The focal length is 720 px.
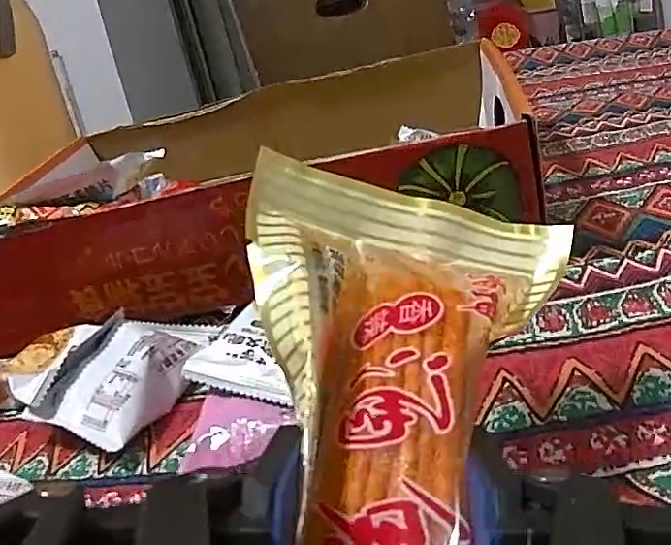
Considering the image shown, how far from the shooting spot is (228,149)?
0.56 meters

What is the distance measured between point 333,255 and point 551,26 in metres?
2.23

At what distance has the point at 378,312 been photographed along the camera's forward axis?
159 mm

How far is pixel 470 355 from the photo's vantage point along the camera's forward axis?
148mm

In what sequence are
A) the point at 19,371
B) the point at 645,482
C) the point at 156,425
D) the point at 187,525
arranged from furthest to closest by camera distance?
the point at 19,371 → the point at 156,425 → the point at 645,482 → the point at 187,525

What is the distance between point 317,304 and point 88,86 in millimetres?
3040

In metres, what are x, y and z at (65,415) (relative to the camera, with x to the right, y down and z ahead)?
(-0.113, 0.059, 0.282)

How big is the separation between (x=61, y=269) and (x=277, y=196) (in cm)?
21.1

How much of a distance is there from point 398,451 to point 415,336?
30mm

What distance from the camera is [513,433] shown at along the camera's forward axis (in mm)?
228

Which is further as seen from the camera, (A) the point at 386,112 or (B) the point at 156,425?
(A) the point at 386,112

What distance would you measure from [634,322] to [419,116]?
0.973 feet

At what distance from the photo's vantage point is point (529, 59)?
72.6 centimetres

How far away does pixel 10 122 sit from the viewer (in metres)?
0.71

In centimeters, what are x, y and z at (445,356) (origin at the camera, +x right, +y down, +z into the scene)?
(2.3, 1.7, 14.7)

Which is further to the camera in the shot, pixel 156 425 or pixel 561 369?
pixel 156 425

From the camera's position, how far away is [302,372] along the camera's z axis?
0.485ft

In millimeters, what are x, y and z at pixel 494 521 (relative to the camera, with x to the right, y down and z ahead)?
(22, 35, 96)

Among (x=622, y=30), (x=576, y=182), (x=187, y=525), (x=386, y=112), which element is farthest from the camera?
(x=622, y=30)

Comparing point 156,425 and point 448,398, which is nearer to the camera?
point 448,398

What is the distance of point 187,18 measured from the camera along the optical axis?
3.77 metres

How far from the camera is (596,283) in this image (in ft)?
0.98

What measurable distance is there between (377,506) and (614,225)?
26.3cm
